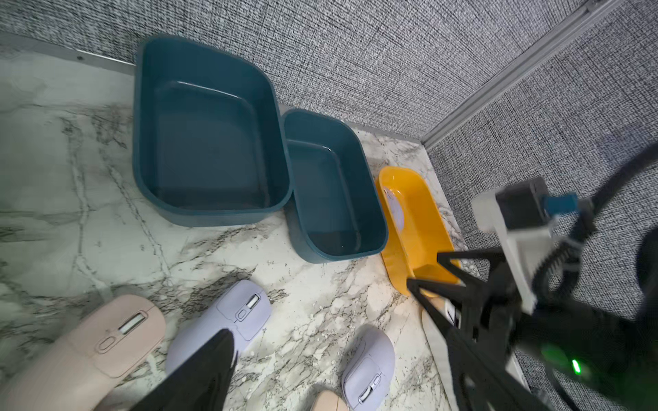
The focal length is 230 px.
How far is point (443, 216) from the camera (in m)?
0.62
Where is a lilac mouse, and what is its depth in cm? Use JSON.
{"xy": [371, 365], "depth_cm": 30.4}
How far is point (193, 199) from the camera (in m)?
0.28
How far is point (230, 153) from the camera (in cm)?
33.7
